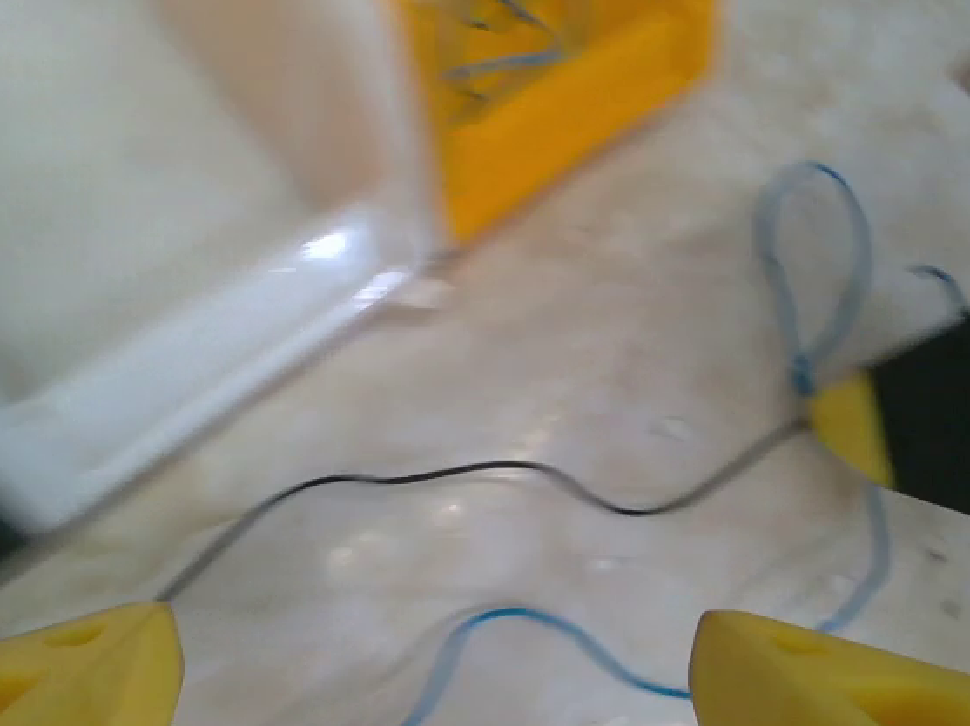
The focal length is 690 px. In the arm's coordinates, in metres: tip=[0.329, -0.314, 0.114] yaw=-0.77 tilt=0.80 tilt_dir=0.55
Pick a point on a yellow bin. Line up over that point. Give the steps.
Yellow bin: at (556, 100)
Spot straight below the gripper: (346, 629)
Gap right in the picture ≈ 0.047 m
Gap up in the picture ≈ 0.141 m
Picture right, in the arm's axes = (cos(yaw), sin(yaw)) = (cos(-0.77), sin(-0.77)) = (0.718, -0.696)
Picture up, in the arm's axes = (-sin(yaw), cos(yaw)) = (0.696, 0.718)
Move = gap right × picture right + gap up × picture up = 0.047 × (0.718, -0.696) + 0.141 × (0.696, 0.718) = (0.132, 0.069) m
Goal = tip + move = (0.329, -0.314) + (0.132, 0.069) = (0.461, -0.245) m
Length of the move = √(0.132² + 0.069²) = 0.149 m
Lined up before the move (within 0.02 m)? 0.149 ≥ 0.02, so no
